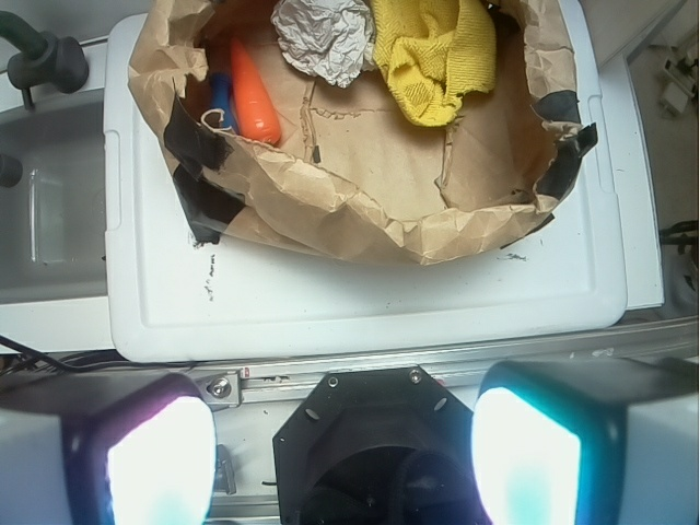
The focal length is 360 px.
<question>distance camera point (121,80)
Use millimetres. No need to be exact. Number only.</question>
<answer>285</answer>
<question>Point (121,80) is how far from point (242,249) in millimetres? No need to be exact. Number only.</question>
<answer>177</answer>
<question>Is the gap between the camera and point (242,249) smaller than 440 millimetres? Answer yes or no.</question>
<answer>yes</answer>
